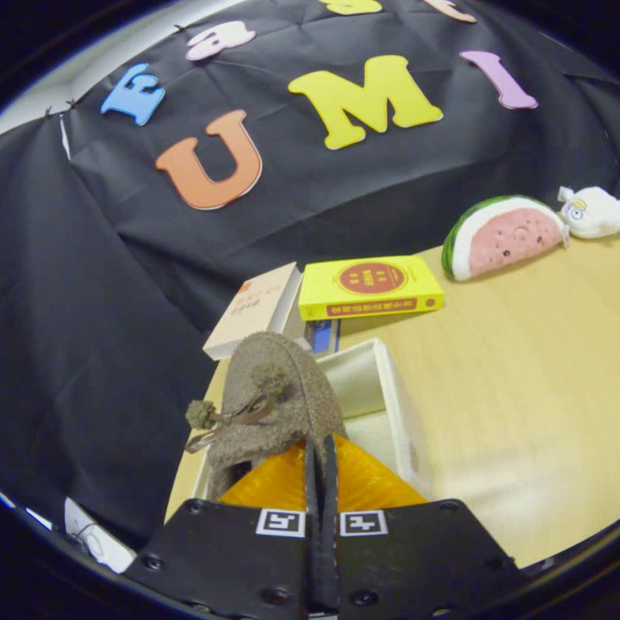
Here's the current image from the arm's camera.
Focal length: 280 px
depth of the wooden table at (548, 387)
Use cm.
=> 27cm
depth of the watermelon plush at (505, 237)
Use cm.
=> 45cm
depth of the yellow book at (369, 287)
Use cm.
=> 52cm
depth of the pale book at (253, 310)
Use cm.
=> 59cm
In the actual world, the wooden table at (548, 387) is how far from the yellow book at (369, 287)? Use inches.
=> 15in
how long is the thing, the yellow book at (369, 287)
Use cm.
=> 26cm
